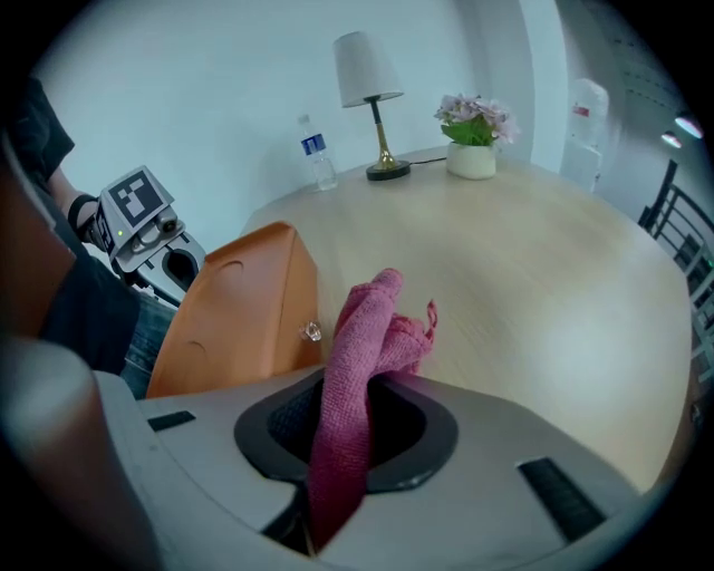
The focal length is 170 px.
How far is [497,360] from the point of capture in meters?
0.101

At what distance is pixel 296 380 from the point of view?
0.263 ft

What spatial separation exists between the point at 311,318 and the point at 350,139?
2.325 feet

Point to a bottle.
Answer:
(319,156)

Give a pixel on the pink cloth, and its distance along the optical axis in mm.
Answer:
(373, 325), 84 mm

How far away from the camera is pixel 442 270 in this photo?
17.3 centimetres

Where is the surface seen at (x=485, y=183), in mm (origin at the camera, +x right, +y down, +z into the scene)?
(293, -222, 282)

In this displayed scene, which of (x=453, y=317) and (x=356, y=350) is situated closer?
(x=356, y=350)

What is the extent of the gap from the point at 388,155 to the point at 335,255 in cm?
37.5

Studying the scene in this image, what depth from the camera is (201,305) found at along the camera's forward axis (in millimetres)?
145

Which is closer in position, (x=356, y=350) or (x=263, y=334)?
(x=356, y=350)

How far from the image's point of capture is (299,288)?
0.490 ft

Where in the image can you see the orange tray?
(241, 317)

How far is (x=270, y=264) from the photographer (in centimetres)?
14.1

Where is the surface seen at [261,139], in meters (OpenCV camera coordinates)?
(-0.339, -0.534, 0.464)

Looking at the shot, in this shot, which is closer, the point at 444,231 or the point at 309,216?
the point at 444,231

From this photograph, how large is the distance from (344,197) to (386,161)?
0.169 metres

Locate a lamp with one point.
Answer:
(368, 84)

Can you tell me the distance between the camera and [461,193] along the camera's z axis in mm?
274

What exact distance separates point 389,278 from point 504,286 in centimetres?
13.4

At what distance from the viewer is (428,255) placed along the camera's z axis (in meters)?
0.193
